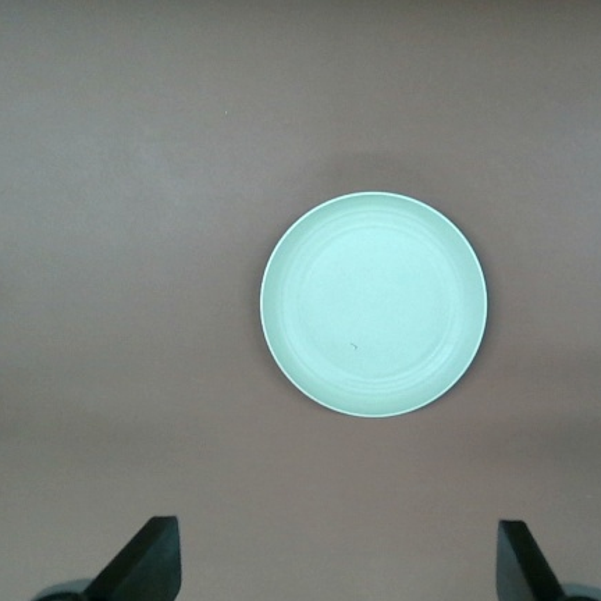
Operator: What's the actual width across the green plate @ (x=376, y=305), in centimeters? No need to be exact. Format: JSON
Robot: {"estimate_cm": 23}
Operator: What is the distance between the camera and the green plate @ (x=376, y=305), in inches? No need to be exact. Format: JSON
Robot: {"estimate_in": 22}
